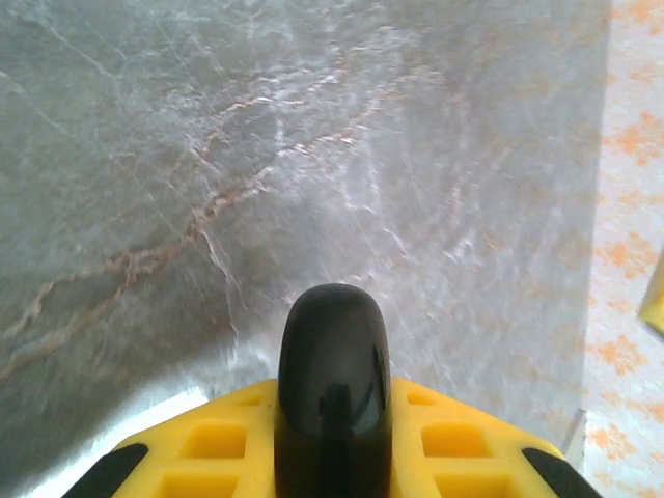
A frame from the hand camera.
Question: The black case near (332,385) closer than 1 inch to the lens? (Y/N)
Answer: N.

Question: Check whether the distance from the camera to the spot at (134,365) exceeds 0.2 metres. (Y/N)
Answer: N.

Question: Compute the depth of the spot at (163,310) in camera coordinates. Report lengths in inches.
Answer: 3.8 inches.

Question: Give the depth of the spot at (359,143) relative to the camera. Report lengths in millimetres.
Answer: 143 millimetres.

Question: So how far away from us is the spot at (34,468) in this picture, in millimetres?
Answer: 81 millimetres.

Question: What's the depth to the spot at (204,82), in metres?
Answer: 0.098 metres.

